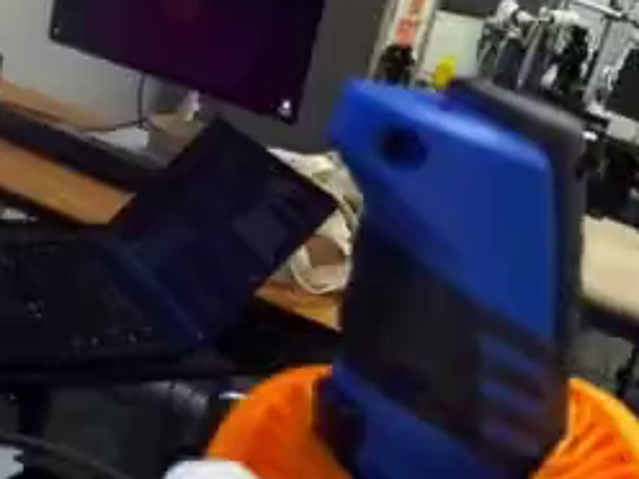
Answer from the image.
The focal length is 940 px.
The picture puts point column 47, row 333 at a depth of 911 millimetres.
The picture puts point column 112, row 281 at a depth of 1052 millimetres.
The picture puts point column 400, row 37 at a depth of 3127 millimetres.
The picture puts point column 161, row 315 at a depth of 994 millimetres.
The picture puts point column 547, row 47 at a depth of 4121 millimetres.
